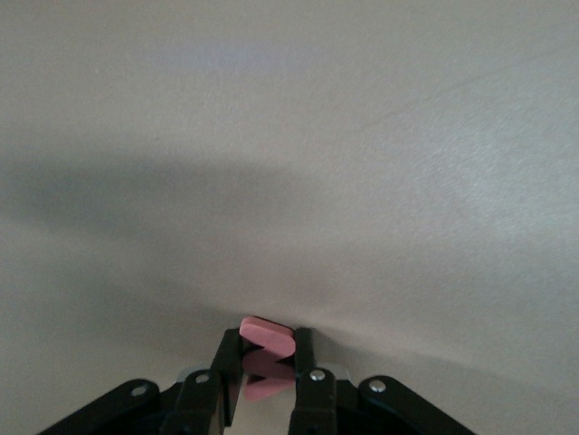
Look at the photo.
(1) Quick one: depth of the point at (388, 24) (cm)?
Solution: That's 14.2cm.
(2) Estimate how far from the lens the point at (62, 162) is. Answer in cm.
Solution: It's about 16.2cm away.
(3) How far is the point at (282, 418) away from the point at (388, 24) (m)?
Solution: Approximately 0.179m.
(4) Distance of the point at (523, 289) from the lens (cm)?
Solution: Roughly 14.7cm.
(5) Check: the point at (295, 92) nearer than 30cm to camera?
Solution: Yes.
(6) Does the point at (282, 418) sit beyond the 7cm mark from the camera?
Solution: Yes.
